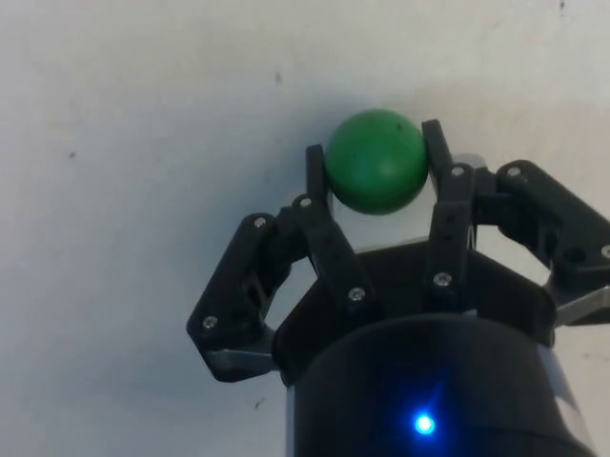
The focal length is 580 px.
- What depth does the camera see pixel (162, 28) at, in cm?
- Its depth is about 25.8 centimeters.
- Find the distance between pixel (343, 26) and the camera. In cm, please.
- Depth: 25.7 centimeters.
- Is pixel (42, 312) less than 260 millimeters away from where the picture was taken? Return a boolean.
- False
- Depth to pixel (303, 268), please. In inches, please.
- Looks like 13.5 inches.
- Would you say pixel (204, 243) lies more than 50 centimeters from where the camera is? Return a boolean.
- False
